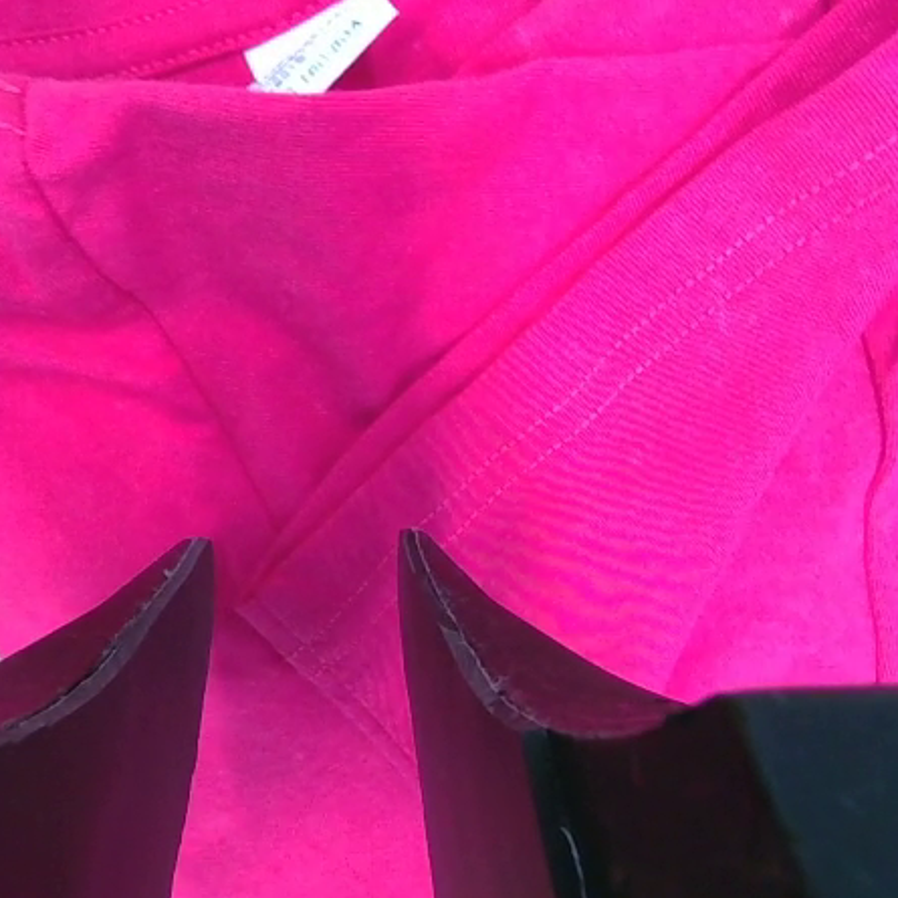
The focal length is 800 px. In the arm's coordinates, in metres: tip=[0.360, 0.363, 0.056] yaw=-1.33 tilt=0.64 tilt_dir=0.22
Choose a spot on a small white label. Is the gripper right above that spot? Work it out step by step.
Small white label: at (301, 61)
Where the gripper would land: (303, 538)
Error right in the picture ≈ 0.002 m
Error up in the picture ≈ 0.086 m
Picture right, in the arm's axes = (cos(yaw), sin(yaw)) = (cos(-1.33), sin(-1.33)) = (0.238, -0.971)
Picture up, in the arm's axes = (-sin(yaw), cos(yaw)) = (0.971, 0.238)
Move = error right × picture right + error up × picture up = 0.002 × (0.238, -0.971) + 0.086 × (0.971, 0.238) = (0.084, 0.019) m
Target = tip + move = (0.360, 0.363) + (0.084, 0.019) = (0.444, 0.382) m
Distance to move = √(0.084² + 0.019²) = 0.086 m
Lined up (within 0.02 m)? 0.086 ≥ 0.02, so no
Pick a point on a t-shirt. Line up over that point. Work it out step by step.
T-shirt: at (590, 293)
Where the gripper would land: (303, 538)
Error right in the picture ≈ 0.052 m
Error up in the picture ≈ 0.046 m
Picture right, in the arm's axes = (cos(yaw), sin(yaw)) = (cos(-1.33), sin(-1.33)) = (0.238, -0.971)
Picture up, in the arm's axes = (-sin(yaw), cos(yaw)) = (0.971, 0.238)
Move = error right × picture right + error up × picture up = 0.052 × (0.238, -0.971) + 0.046 × (0.971, 0.238) = (0.057, -0.040) m
Target = tip + move = (0.360, 0.363) + (0.057, -0.040) = (0.417, 0.323) m
Distance to move = √(0.057² + (-0.040)²) = 0.070 m
Already lined up (within 0.02 m)? 0.070 ≥ 0.02, so no
